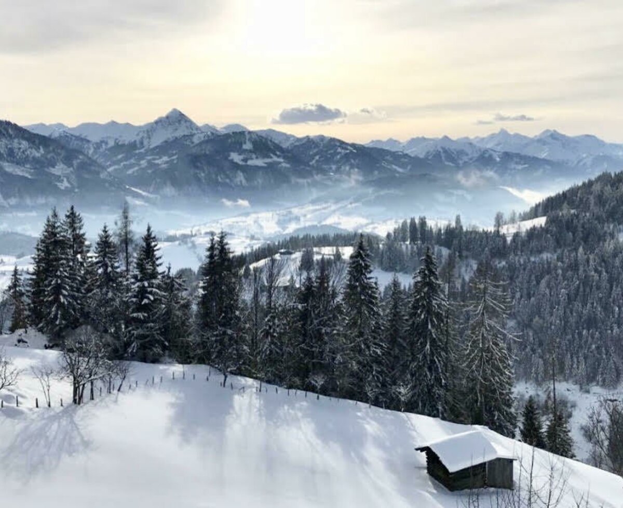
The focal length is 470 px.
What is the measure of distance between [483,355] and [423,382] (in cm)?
606

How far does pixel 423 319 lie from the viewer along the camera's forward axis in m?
44.4

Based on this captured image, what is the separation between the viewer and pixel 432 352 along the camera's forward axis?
44.0 m

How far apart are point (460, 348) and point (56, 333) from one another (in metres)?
42.6

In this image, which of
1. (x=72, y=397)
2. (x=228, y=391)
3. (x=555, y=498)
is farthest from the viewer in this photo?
(x=228, y=391)

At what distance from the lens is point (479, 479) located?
2909 centimetres

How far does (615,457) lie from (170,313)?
4846cm

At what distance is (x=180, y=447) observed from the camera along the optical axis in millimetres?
29219

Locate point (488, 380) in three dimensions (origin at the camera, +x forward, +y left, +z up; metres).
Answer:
(42.81, -16.06, -11.45)

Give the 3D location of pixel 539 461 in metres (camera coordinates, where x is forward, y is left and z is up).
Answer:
(34.34, -16.54, -15.07)

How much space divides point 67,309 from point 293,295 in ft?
75.6

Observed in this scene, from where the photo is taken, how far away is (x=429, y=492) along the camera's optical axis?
92.5 feet

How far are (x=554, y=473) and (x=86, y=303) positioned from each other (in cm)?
4462

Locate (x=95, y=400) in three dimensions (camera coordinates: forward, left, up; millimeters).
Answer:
(33594, 15368, -10461)

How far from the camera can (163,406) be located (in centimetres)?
3538

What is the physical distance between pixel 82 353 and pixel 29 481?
37.9 ft

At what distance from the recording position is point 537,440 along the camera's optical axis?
152ft

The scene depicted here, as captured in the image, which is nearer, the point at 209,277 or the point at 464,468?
the point at 464,468

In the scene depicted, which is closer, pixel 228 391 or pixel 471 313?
pixel 228 391

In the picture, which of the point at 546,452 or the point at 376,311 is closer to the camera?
the point at 546,452

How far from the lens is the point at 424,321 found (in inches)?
1750

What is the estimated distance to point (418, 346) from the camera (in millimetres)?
44469

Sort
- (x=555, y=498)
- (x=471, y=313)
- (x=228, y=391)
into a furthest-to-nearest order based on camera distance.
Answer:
(x=471, y=313)
(x=228, y=391)
(x=555, y=498)
